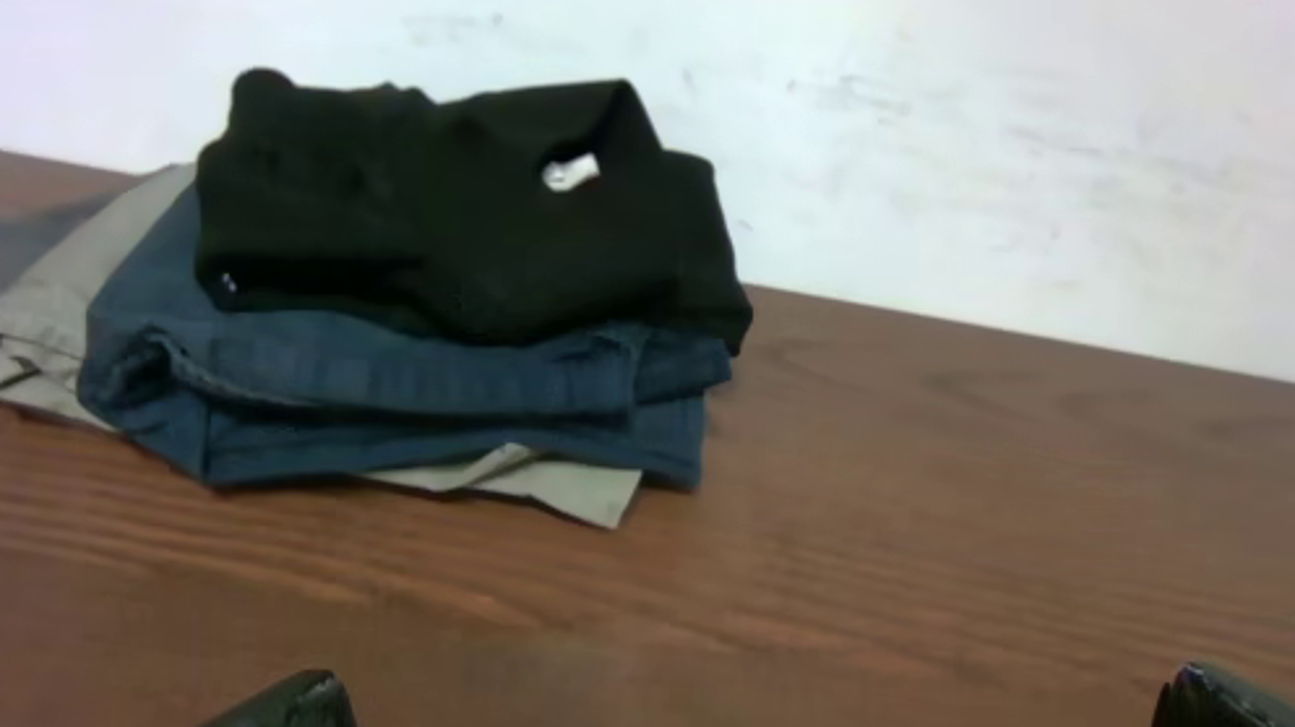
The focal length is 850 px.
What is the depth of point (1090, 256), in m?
0.602
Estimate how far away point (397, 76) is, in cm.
54.2
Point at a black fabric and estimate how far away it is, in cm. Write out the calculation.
Pixel: (384, 217)
Endpoints: (201, 201), (722, 217)
Size in the image = sqrt((722 - 201)^2 + (217 - 201)^2) = 521 px
Actual size: about 22.4 cm
Distance from the camera = focal length * actual size / size in the image = 850 * 22.4 / 521 = 36.5 cm
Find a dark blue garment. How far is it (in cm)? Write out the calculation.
Pixel: (280, 394)
Endpoints: (89, 306), (696, 478)
Size in the image = sqrt((696 - 89)^2 + (478 - 306)^2) = 631 px
Actual size: about 24.5 cm
Distance from the camera = focal length * actual size / size in the image = 850 * 24.5 / 631 = 33.0 cm
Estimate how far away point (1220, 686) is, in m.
0.086
